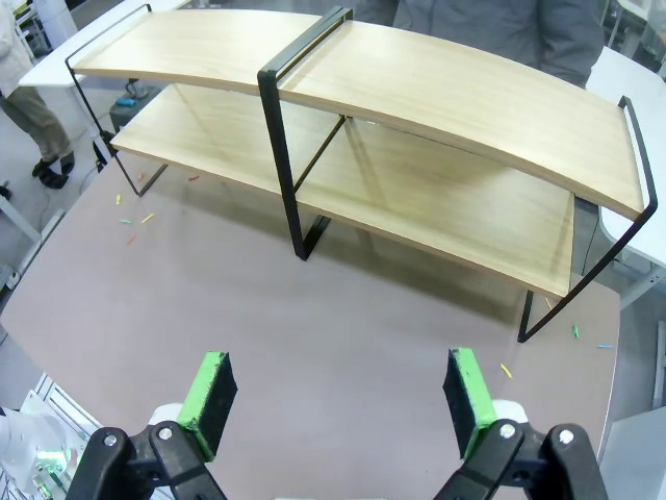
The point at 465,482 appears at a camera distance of 73 millimetres.
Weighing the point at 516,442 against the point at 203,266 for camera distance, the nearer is the point at 516,442.
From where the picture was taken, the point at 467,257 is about 455 millimetres away.
